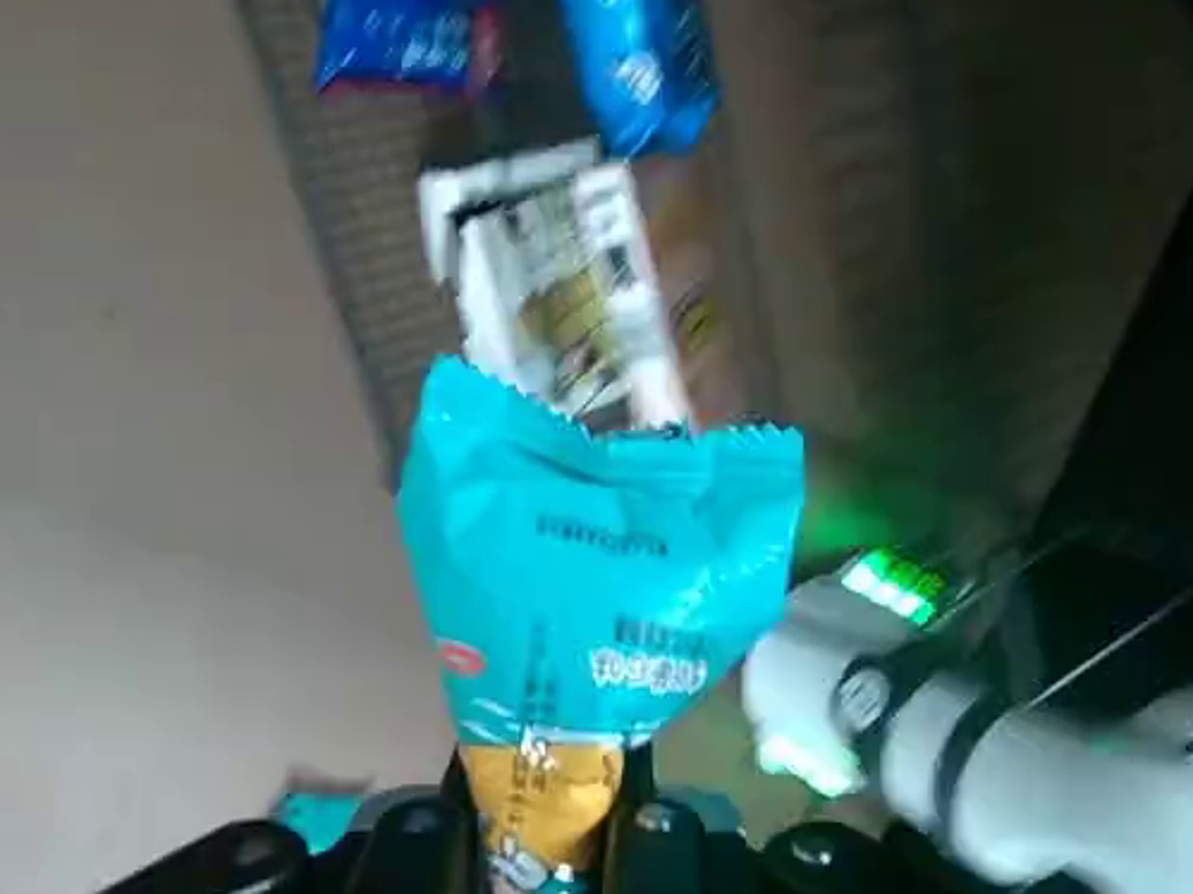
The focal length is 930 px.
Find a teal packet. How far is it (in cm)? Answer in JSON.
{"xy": [601, 531], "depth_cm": 10.4}
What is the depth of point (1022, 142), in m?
0.767
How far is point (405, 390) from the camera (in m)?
0.562
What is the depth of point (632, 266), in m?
0.397
